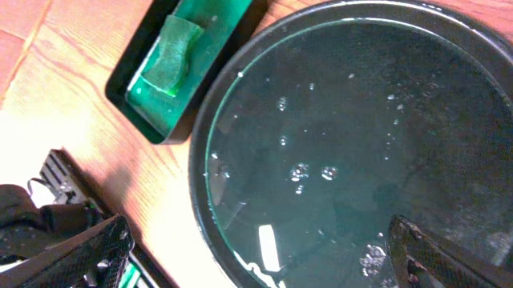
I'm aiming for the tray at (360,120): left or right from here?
Right.
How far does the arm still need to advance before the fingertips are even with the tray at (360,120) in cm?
19.0 cm.
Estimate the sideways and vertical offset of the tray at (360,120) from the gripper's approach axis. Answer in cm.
Right: 11.2 cm; down: 2.2 cm.
